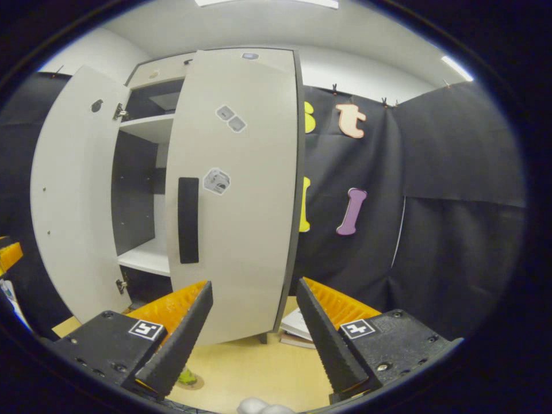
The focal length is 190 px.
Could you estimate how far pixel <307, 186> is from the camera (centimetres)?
92.9 cm
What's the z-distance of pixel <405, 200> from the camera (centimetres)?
93.0 cm
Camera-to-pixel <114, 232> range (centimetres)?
37.0 cm
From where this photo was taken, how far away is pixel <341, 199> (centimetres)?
94.8 cm
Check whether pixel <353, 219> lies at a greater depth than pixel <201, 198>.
yes
